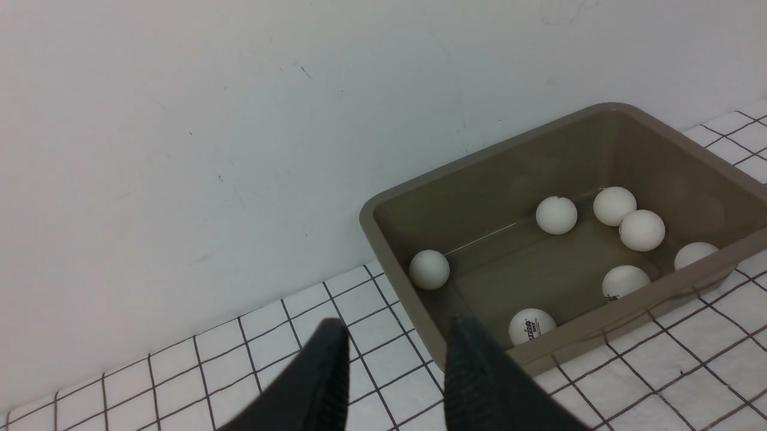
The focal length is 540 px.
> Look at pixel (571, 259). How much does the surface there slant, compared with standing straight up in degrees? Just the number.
89
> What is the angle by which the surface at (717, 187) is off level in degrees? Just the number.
81
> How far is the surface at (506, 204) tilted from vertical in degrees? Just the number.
5
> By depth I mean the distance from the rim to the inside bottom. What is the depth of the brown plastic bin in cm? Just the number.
9.2
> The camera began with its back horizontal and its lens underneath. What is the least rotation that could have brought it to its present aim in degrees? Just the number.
49
